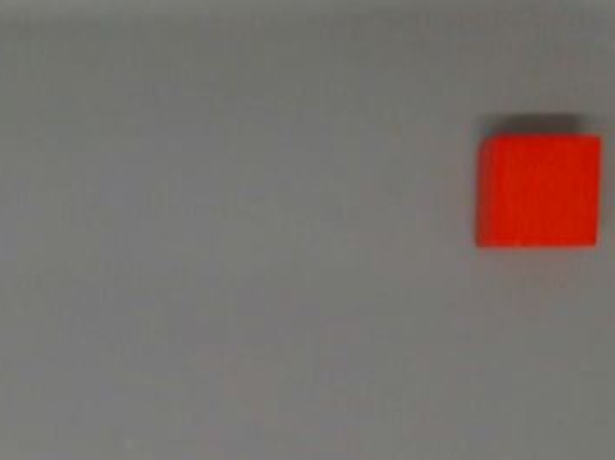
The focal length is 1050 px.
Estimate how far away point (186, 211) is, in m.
0.439
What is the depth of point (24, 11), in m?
0.429
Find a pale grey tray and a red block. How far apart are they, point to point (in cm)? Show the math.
Pale grey tray: at (115, 388), depth: about 44.3 cm
Red block: at (538, 191), depth: about 42.6 cm
Gap across the image: about 19.1 cm
Depth gap = 44.3 - 42.6 = 1.7 cm
Distance = sqrt(gap across the image^2 + depth gap^2) = sqrt(19.1^2 + 1.7^2) = 19.2 cm
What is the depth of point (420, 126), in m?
0.441
